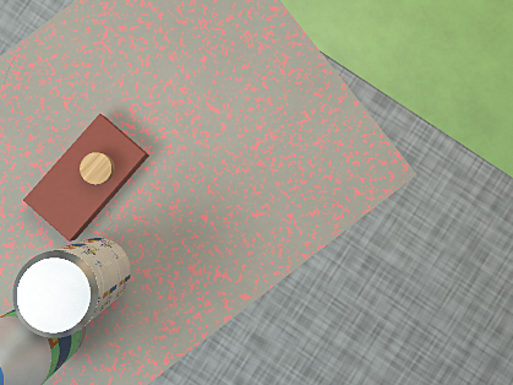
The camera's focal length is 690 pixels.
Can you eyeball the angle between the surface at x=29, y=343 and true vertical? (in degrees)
Roughly 21°.
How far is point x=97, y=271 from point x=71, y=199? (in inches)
Roughly 4.5 in.
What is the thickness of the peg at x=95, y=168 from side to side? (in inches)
Roughly 1.0 in.
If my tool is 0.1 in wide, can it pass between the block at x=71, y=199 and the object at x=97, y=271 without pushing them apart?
Yep.
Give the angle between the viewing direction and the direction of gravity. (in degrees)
Roughly 1°.
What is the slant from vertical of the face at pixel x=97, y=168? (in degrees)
Roughly 90°.
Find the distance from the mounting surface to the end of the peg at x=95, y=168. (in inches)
Roughly 0.5 in.
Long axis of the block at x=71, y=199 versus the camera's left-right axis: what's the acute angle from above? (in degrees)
Roughly 49°.
